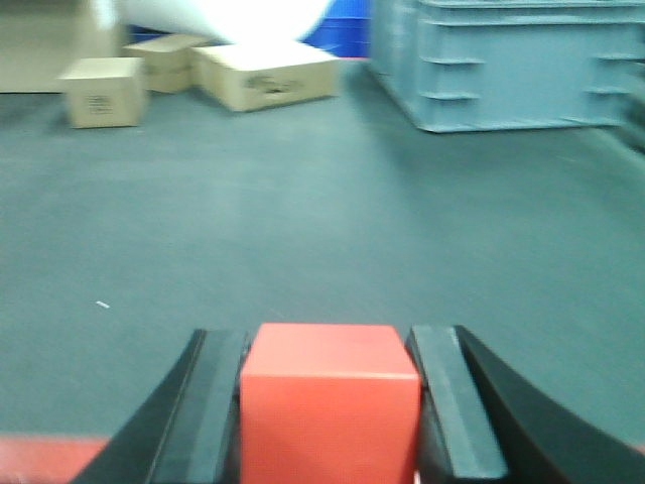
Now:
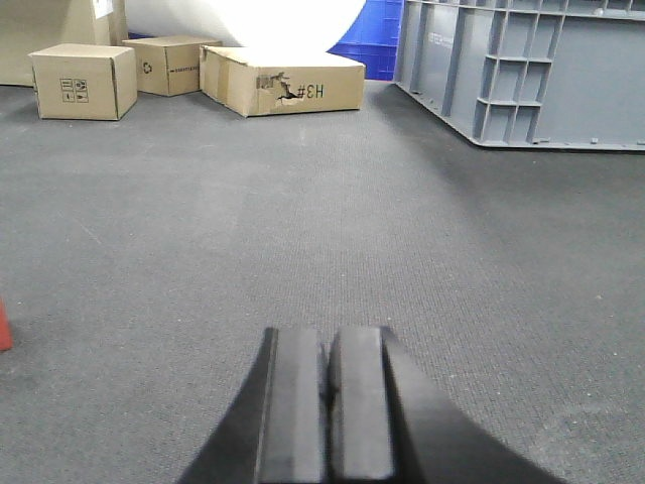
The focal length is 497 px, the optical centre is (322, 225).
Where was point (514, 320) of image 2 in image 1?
[424, 277]
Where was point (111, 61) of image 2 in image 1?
[127, 79]
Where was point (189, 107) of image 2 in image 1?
[192, 104]
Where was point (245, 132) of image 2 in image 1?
[239, 129]
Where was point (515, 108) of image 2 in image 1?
[457, 100]
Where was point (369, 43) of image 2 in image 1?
[349, 17]
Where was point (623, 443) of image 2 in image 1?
hidden
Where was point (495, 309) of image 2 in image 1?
[413, 270]
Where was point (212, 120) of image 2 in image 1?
[212, 118]
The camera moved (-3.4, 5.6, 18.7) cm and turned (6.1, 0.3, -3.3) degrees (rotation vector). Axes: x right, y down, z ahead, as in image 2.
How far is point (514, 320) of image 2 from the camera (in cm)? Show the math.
In image 1: (424, 277)
Lens distortion: small
With the camera's turn undone = (424, 277) rotated by (-6.1, -0.3, 3.3) degrees = (418, 337)
Shift in x = 418 - 514 = -96 px
Pixels from centre = 418 - 322 = 96 px
Depth = (focal length · move right - pixels from centre · move ahead) / shift = (497 · (-3.4) - 96 · 18.7) / (-96) = (-1689.8 - 1795.2) / (-96) = -3485 / (-96) = 36.3 cm
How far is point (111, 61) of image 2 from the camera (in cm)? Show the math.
In image 1: (127, 79)
Lens distortion: small
With the camera's turn undone = (127, 79) rotated by (-6.1, -0.3, 3.3) degrees = (136, 124)
Shift in y = 124 - 61 = 63 px
Pixels from centre = 124 - 225 = -101 px
Depth = (focal length · move down - pixels from centre · move ahead) / shift = (497 · 5.6 - (-101) · 18.7) / 63 = (2783.2 - (-1888.7)) / 63 = 4671.9 / 63 = 74.2 cm
